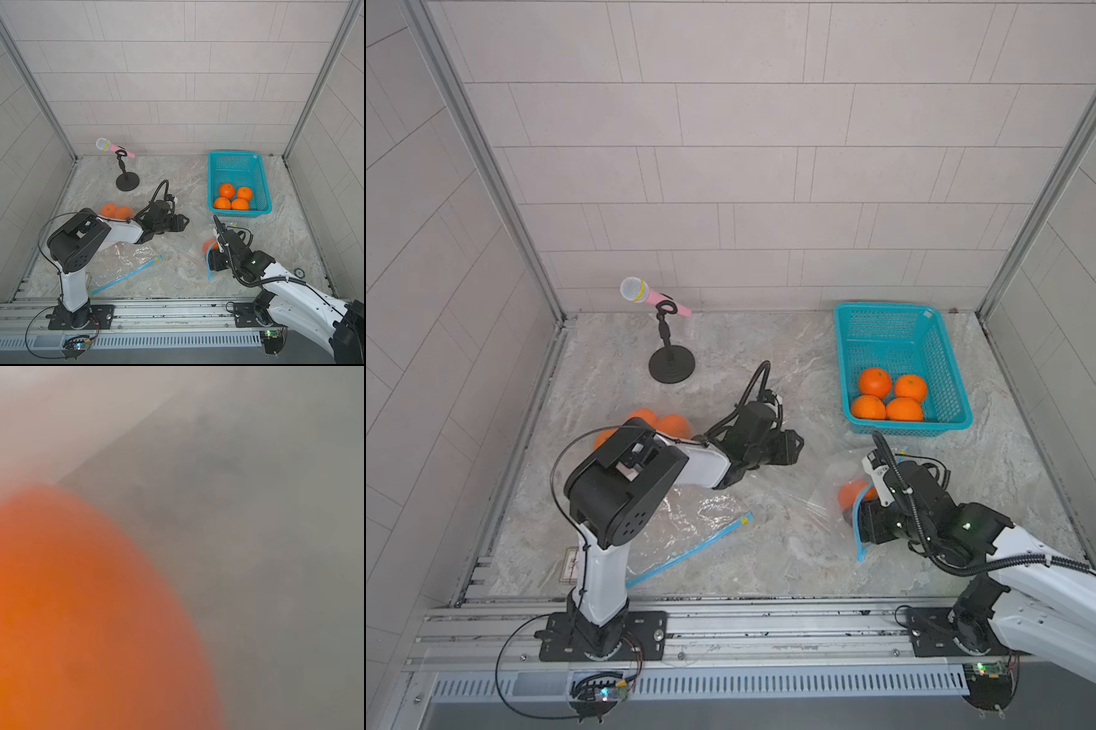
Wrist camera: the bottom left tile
In camera coordinates, the spot at pixel column 326, row 603 has a depth of 155 mm.
Judging by eye, the spot at pixel column 318, row 487 is 155 mm from the camera.
The spot at pixel column 181, row 449 is at a depth of 149 mm.
From where the picture was taken, the spot at pixel column 347, row 508 is about 155 mm away.
In camera coordinates, the spot at pixel column 284, row 465 has a depth of 153 mm.
Along the camera's viewing axis, the spot at pixel column 240, row 399 is 152 mm out.
